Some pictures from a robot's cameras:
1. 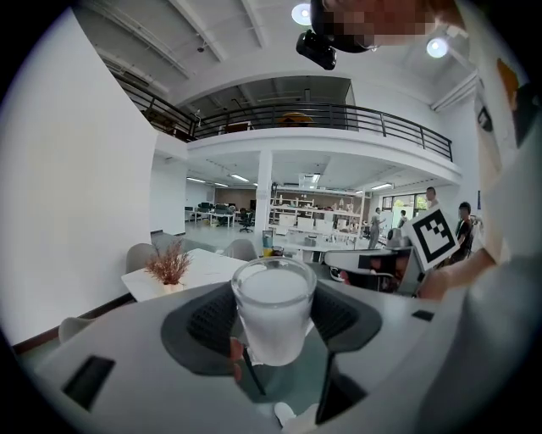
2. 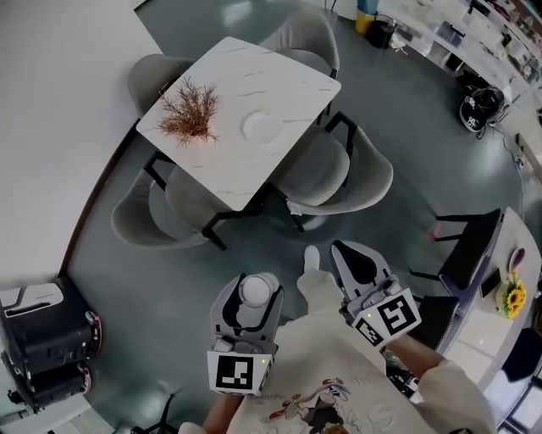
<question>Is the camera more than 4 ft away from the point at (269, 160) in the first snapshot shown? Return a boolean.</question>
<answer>True</answer>
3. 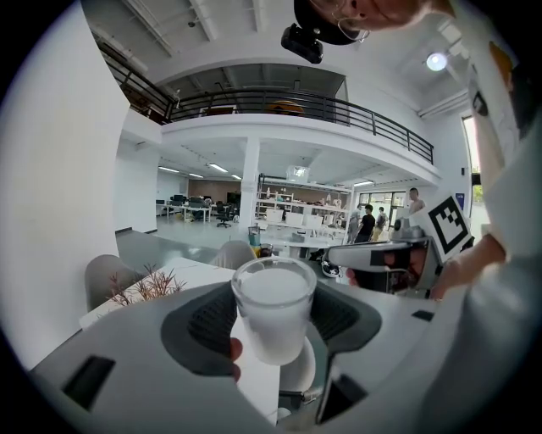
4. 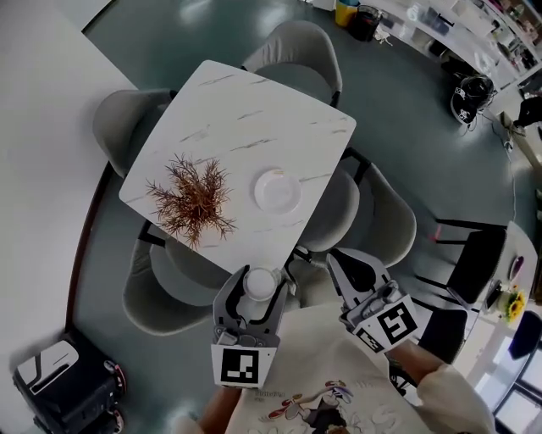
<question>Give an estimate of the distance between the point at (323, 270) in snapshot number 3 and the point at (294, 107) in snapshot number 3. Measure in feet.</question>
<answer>11.2 ft</answer>
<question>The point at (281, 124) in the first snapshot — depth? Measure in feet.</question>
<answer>9.0 ft</answer>
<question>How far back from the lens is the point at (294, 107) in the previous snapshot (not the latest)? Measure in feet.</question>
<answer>7.6 ft</answer>
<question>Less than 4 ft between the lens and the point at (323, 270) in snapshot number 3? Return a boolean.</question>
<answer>False</answer>
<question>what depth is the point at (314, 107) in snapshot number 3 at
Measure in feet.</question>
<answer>7.8 ft</answer>
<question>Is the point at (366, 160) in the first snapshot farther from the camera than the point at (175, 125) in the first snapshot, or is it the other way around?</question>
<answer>The point at (175, 125) in the first snapshot</answer>
